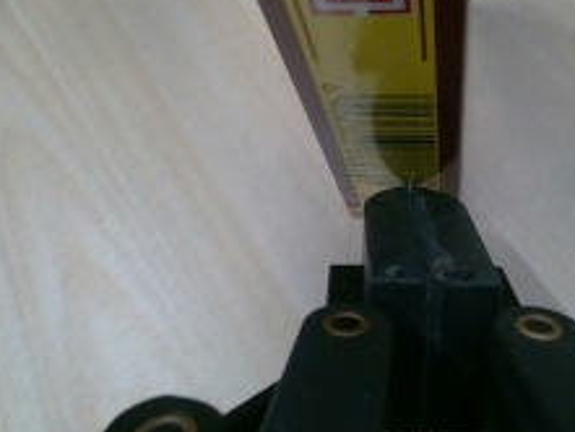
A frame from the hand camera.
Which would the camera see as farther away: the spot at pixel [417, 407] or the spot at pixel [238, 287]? the spot at pixel [238, 287]
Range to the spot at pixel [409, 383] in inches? 2.9 inches
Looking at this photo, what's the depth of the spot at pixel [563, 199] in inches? 4.5 inches
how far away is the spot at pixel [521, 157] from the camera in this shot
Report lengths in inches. 4.7 inches
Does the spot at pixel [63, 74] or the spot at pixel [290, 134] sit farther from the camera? the spot at pixel [63, 74]
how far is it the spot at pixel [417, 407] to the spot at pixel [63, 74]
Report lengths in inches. 5.1 inches
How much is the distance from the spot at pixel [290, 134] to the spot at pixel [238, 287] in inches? 1.5 inches
